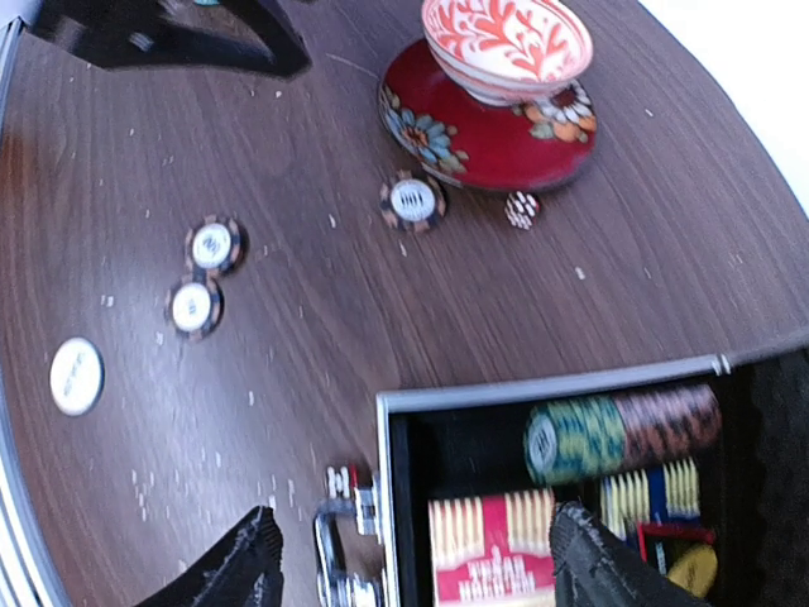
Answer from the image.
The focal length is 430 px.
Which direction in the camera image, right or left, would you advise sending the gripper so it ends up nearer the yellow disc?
right
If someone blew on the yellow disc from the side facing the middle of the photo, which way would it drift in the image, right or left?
right
